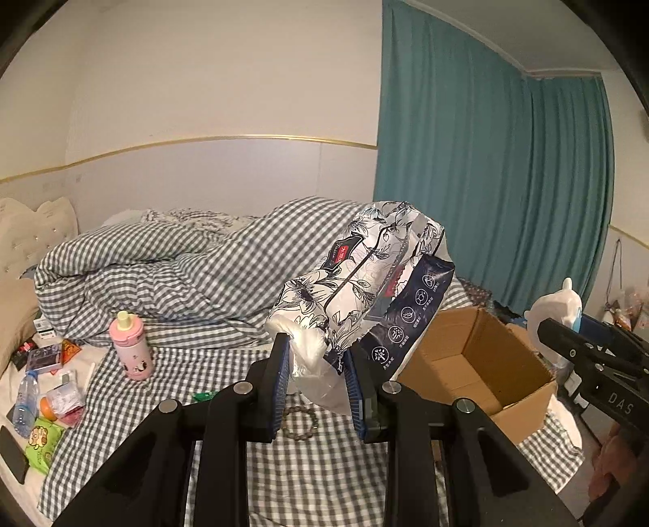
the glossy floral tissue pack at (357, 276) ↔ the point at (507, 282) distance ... 2.596 metres.
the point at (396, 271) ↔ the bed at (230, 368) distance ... 0.493 metres.
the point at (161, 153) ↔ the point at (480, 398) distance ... 1.692 metres.
